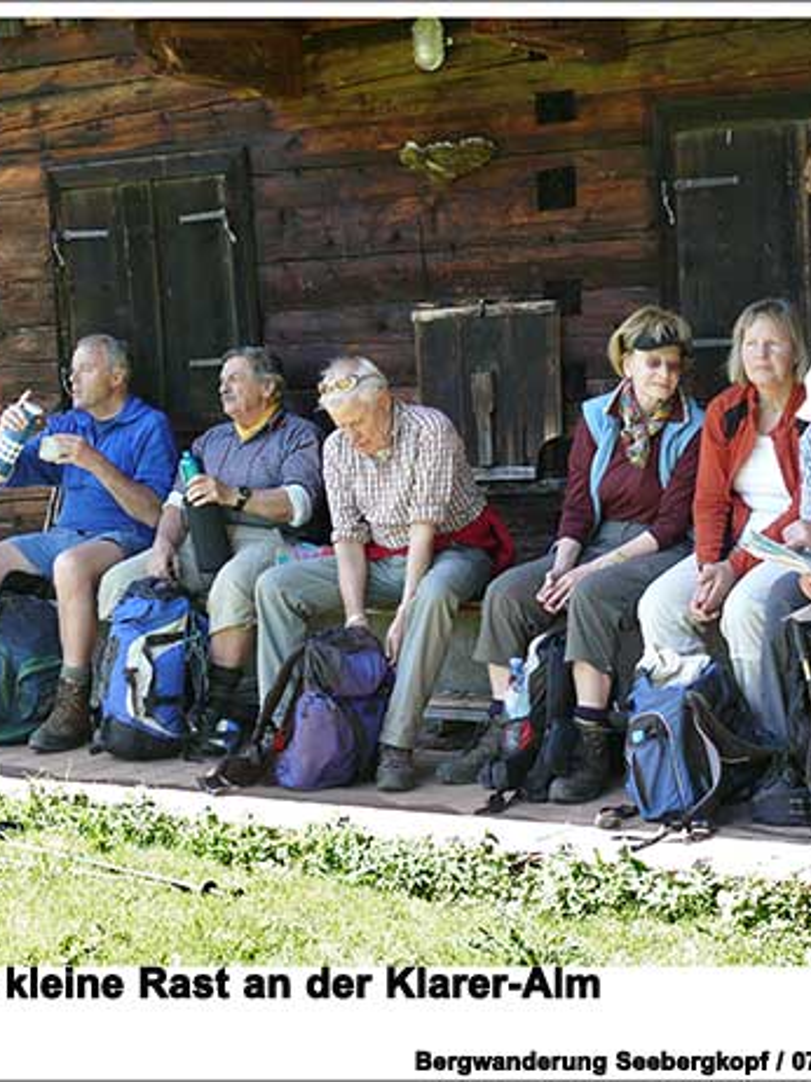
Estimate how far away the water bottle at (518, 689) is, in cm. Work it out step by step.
Endpoints: (516, 657), (516, 719)
Real size ≈ 19.8 cm
Apparent size = 719 - 657 = 62 px
Focal length ≈ 1970 px
Depth = focal length · real size / apparent size = 1970 · 19.8 / 62 = 629.1 cm
